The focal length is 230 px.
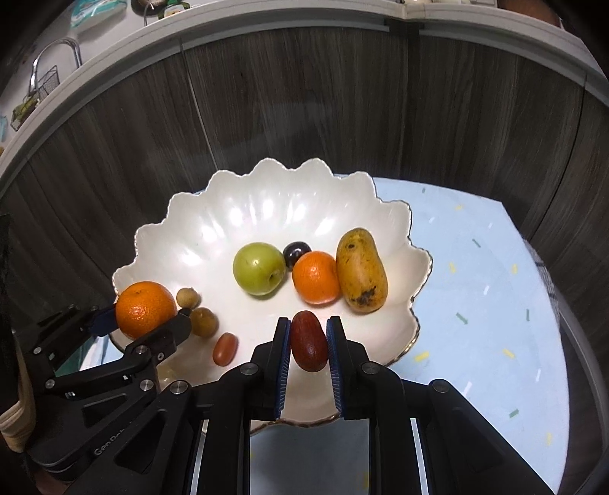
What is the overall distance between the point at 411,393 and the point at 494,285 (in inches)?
8.70

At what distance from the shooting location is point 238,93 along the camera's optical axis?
1.033 ft

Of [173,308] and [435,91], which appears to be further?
[435,91]

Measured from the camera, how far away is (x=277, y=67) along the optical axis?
30.3 cm

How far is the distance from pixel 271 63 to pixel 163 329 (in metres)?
0.420

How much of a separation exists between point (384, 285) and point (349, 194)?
4.56 inches

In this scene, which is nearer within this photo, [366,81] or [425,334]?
[425,334]

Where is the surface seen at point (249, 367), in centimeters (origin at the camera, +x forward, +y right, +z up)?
(7.7, -2.1, -3.8)

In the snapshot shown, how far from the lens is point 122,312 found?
0.375 ft

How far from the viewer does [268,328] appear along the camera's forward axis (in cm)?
20.1

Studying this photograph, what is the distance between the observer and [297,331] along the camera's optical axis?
4.48 inches

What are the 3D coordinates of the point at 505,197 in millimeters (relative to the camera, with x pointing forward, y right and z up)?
(291, 345, 114)

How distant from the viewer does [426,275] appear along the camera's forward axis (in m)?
0.150

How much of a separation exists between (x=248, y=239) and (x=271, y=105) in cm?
26.9

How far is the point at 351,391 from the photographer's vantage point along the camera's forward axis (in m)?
0.070

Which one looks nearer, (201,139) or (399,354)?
(399,354)

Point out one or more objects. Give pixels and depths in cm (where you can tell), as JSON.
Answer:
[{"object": "spotted yellow mango", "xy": [362, 276], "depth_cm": 17.0}, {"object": "dark grape", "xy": [296, 254]}, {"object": "light blue cloth", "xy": [475, 286], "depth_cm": 20.7}, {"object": "dark red oblong fruit", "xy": [308, 340], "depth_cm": 10.8}, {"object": "small red tomato-like fruit", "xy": [225, 348], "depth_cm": 17.8}, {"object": "green apple", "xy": [259, 269], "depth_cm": 19.5}]

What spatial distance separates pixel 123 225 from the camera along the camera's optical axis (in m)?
0.391
